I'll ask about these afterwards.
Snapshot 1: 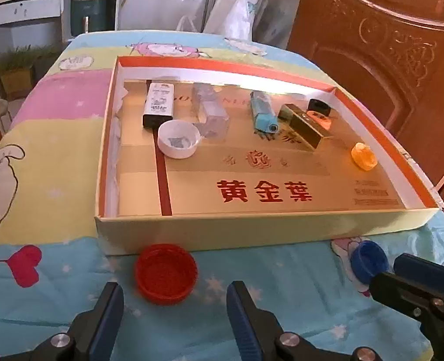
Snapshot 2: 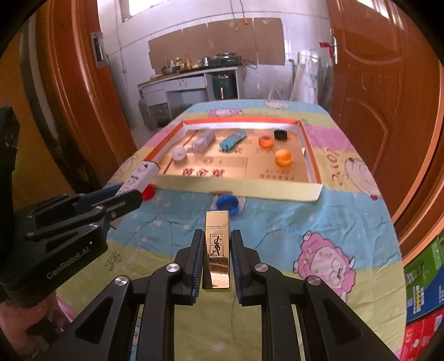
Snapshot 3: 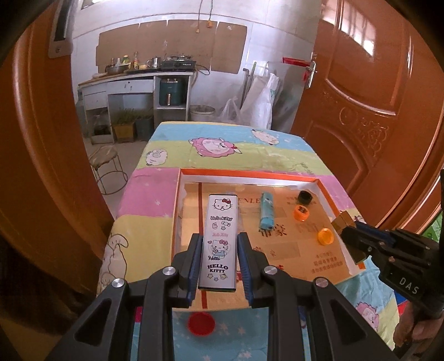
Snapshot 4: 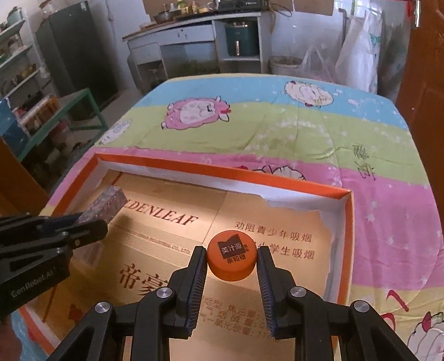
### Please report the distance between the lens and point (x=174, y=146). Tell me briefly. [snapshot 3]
Somewhere near 40.9 cm.

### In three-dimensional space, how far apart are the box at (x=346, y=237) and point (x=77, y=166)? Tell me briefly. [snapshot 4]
Close to 37.8 cm.

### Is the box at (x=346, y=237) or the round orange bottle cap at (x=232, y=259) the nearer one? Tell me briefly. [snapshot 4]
The round orange bottle cap is closer to the camera.

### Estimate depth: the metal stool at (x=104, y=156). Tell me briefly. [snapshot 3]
95.7 cm, roughly.

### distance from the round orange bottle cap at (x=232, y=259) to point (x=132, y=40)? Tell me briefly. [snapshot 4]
approx 198.8 cm

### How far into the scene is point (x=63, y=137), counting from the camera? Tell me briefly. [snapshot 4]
Estimated at 153.5 cm.

